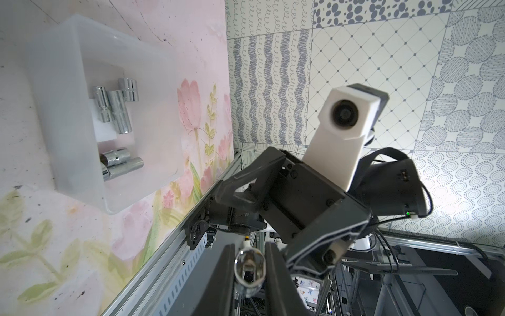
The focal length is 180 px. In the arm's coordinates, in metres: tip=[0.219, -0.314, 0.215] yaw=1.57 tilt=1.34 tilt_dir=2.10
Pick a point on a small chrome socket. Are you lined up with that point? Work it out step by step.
Small chrome socket: pixel (249, 267)
Where the gripper would land, going straight down: (16, 222)
Error right in the image ≈ -0.019 m (as if seen from straight overhead; perspective puts the point's pixel right of the landing spot)
Error up in the image ≈ 0.004 m
Image right, in the arm's axes = (cos(yaw), sin(yaw)) = (cos(1.57), sin(1.57)) = (0.001, 1.000)
Image up, in the arm's axes = (-sin(yaw), cos(yaw)) = (-1.000, 0.001)
Move = error right * image right + error up * image up = -0.019 * (0.001, 1.000) + 0.004 * (-1.000, 0.001) = (-0.004, -0.019) m
Target = tip + move = (0.219, -0.314) + (-0.004, -0.019) = (0.215, -0.333) m
Distance to move = sqrt((-0.004)^2 + (-0.019)^2) = 0.019 m
Lined up (within 0.02 m)? 0.019 < 0.02, so yes
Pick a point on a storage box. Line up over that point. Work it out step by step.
Storage box: pixel (40, 68)
Where the gripper would land, going straight down: (16, 222)
Error right in the image ≈ 0.000 m
Error up in the image ≈ 0.119 m
Image right, in the arm's axes = (cos(yaw), sin(yaw)) = (cos(1.57), sin(1.57)) = (0.001, 1.000)
Image up, in the arm's axes = (-sin(yaw), cos(yaw)) = (-1.000, 0.001)
Move = error right * image right + error up * image up = 0.000 * (0.001, 1.000) + 0.119 * (-1.000, 0.001) = (-0.119, 0.000) m
Target = tip + move = (0.219, -0.314) + (-0.119, 0.000) = (0.100, -0.314) m
Distance to move = sqrt((-0.119)^2 + 0.000^2) = 0.119 m
Already lined up (within 0.02 m)? 0.119 >= 0.02, so no
